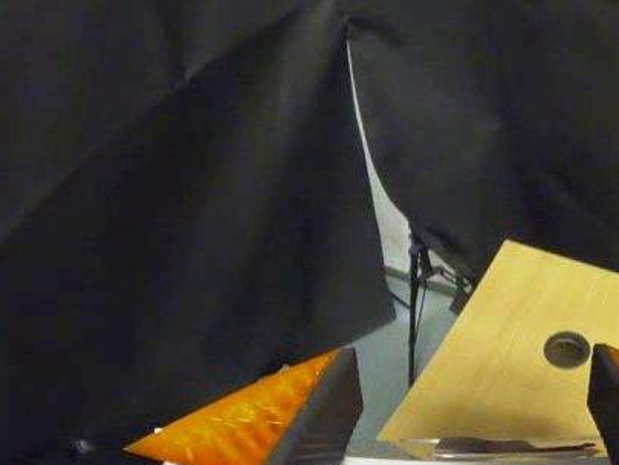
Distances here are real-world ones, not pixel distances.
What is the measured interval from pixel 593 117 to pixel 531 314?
304 mm

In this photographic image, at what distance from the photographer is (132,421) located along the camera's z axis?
2.356 ft

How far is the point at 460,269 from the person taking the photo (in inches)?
43.66

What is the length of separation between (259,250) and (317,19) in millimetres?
434

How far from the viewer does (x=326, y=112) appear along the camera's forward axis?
0.82 metres

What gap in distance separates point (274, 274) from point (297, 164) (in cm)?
23.6

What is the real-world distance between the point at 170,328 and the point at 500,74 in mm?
654

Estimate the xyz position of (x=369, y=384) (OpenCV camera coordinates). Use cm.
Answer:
(14.1, 49.3, 133.7)

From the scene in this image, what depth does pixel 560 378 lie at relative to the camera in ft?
1.59

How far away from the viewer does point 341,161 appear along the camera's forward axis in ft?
3.03

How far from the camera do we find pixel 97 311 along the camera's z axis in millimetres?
598

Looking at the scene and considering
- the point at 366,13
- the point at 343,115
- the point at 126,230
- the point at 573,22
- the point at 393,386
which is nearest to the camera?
the point at 573,22

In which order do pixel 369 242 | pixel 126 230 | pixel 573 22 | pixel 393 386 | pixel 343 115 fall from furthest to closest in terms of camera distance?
pixel 393 386 > pixel 369 242 > pixel 343 115 > pixel 126 230 > pixel 573 22

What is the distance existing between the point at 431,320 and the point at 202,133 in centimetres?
101.7

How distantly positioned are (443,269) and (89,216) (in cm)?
92.4

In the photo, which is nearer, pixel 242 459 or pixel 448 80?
pixel 242 459

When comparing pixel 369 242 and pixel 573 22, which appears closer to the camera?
pixel 573 22

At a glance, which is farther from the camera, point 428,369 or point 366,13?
point 366,13

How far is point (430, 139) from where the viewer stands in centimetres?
83.0

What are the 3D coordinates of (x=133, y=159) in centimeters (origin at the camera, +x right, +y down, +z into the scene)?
(-21.7, -8.8, 56.2)

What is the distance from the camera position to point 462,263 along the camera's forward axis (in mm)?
1086

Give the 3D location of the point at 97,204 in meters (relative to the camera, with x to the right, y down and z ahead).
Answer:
(-0.255, -0.026, 0.544)

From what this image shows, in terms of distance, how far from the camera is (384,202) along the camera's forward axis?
111.5 cm
